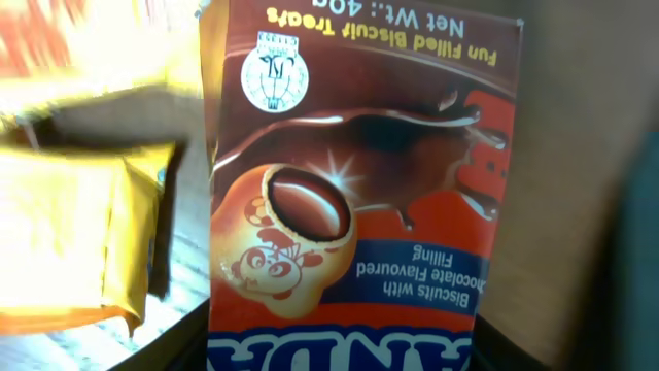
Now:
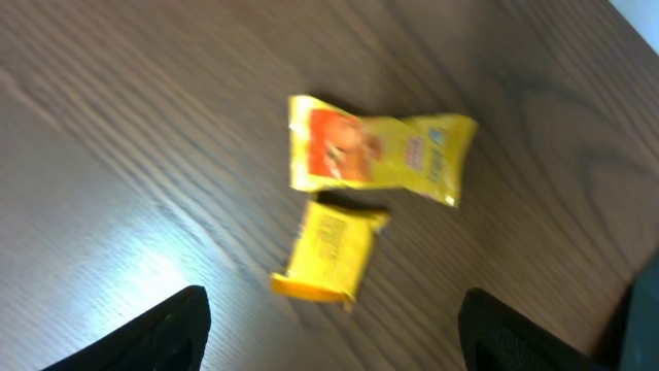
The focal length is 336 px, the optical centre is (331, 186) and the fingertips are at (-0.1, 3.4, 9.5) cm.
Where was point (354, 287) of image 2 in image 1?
[131, 286]
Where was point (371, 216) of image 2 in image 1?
[127, 151]
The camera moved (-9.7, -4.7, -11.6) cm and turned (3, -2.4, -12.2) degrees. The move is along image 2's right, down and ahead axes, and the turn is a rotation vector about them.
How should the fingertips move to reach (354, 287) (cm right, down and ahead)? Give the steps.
Same point in image 1: (131, 286)
Lens distortion: small
Without the rotation = (131, 286) rotated by (-3, 2.4, 12.2) degrees = (129, 260)
Parallax in x = 129 - 354 = -225 px
Pixels from centre = 129 - 331 = -202 px
Depth = (focal length × move right - pixels from centre × move ahead) / parallax = (336 × (-9.7) - (-202) × (-11.6)) / (-225) = (-3259.2 - 2343.2) / (-225) = -5602.4 / (-225) = 24.9 cm
Right of the camera = (x - centre x) × depth / focal length = (354 - 331) × 24.9 / 336 = 1.7 cm
Down from the camera = (y - centre y) × depth / focal length = (287 - 186) × 24.9 / 336 = 7.5 cm
Offset = (right, down, depth) - fingertips = (1.7, 7.5, 24.9) - (-0.1, 3.4, 9.5) = (1.8, 4.1, 15.4) cm
Would closing now pinch that exact spot? no
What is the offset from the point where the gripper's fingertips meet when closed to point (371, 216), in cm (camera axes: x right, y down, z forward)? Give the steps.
Same point in image 1: (127, 151)
Lens distortion: small
Without the rotation = (127, 151) rotated by (-3, 2.4, 12.2) degrees = (157, 130)
Parallax in x = 157 - 371 = -214 px
Pixels from centre = 157 - 331 = -174 px
Depth = (focal length × move right - pixels from centre × move ahead) / parallax = (336 × (-9.7) - (-174) × (-11.6)) / (-214) = (-3259.2 - 2018.4) / (-214) = -5277.6 / (-214) = 24.7 cm
Right of the camera = (x - centre x) × depth / focal length = (371 - 331) × 24.7 / 336 = 2.9 cm
Down from the camera = (y - centre y) × depth / focal length = (216 - 186) × 24.7 / 336 = 2.2 cm
Offset = (right, down, depth) - fingertips = (2.9, 2.2, 24.7) - (-0.1, 3.4, 9.5) = (3.0, -1.2, 15.2) cm
Would closing now pinch that exact spot? no
